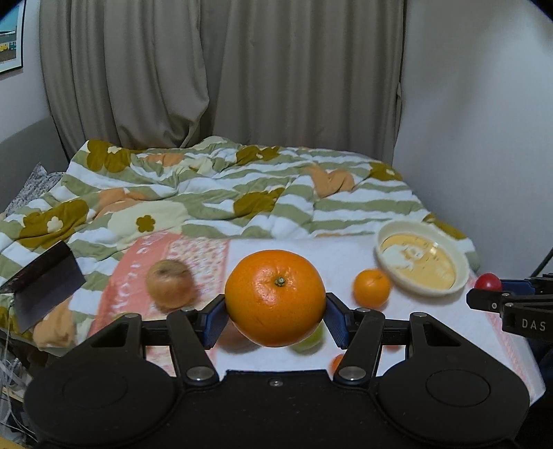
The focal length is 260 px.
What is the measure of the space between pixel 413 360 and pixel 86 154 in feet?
4.25

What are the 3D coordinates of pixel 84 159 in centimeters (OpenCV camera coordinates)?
(-86.9, -36.9, 88.3)

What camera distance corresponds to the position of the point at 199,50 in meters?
0.98

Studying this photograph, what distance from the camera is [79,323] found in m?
0.51

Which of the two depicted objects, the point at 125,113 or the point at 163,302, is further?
the point at 125,113

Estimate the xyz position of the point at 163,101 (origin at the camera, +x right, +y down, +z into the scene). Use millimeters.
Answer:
(-608, -745, 1143)

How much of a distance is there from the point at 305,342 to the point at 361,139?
4.967 feet

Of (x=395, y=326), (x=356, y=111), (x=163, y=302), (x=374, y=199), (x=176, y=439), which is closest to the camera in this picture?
(x=176, y=439)

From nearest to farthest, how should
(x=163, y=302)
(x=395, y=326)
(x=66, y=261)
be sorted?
1. (x=395, y=326)
2. (x=163, y=302)
3. (x=66, y=261)

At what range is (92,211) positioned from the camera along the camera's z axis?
2.620 feet

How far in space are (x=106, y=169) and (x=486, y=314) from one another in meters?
1.32

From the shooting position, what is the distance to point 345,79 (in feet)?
4.06

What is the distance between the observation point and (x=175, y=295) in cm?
31.5

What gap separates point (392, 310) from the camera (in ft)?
1.18

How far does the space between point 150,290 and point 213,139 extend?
120.0 centimetres

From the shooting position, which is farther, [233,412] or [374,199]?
[374,199]

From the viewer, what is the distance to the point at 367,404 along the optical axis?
49mm

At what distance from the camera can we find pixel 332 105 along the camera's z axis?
4.384ft

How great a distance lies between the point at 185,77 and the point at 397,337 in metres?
1.40

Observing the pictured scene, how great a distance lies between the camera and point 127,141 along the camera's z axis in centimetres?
123.5

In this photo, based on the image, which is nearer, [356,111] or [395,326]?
[395,326]

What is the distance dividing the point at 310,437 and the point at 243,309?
0.281ft

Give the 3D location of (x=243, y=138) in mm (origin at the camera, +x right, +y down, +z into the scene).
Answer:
(-202, -614, 1464)
